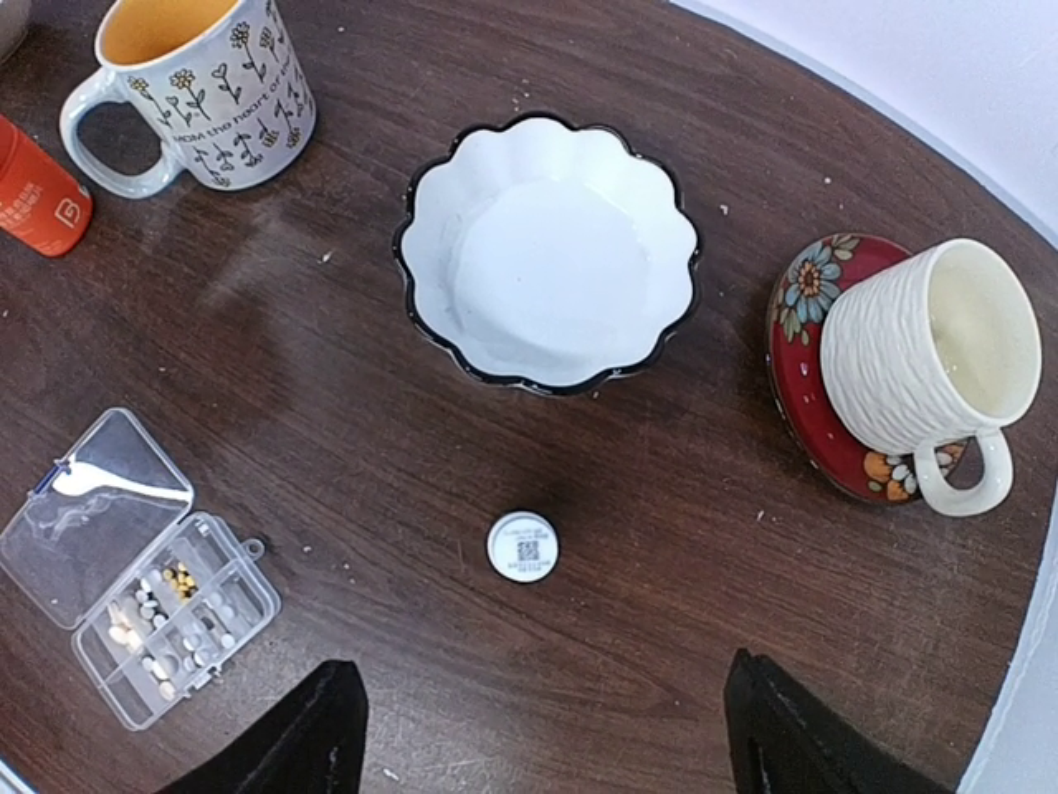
Operator: How far from the camera would you say the yellow-lined mug at pixel [207, 70] is? Use millimetres. Roughly is fine. Say it as you would aloud.
Robot: one hundred eighty-seven millimetres
Operator: How far from the camera would you say the white bowl at pixel [546, 247] is? Use millimetres. Roughly is fine. Say it as you would aloud.
Robot: two hundred seventy-nine millimetres
Operator: Measure the width of the white bowl at pixel [546, 247] from the image. Use millimetres. Roughly is fine. Say it as you would aloud.
Robot: one hundred thirty-four millimetres
